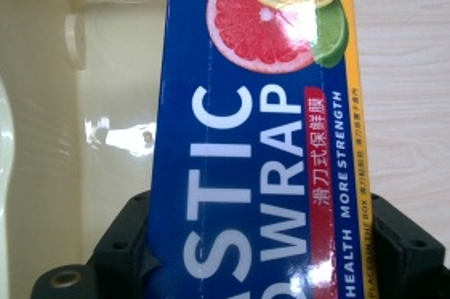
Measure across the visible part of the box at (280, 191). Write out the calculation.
Physical size ≈ 5.3 cm
Endpoints: (152, 191), (369, 191)
Size in the image = 369 - 152 = 217 px
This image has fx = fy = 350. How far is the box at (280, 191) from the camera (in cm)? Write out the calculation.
Depth = focal length × physical size / size in the image = 350 × 5.3 / 217 = 8.5 cm
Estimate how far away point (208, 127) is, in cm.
8.9
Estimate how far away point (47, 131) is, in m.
0.270
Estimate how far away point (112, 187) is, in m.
0.358
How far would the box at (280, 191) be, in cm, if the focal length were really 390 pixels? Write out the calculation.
Depth = focal length × physical size / size in the image = 390 × 5.3 / 217 = 9.5 cm
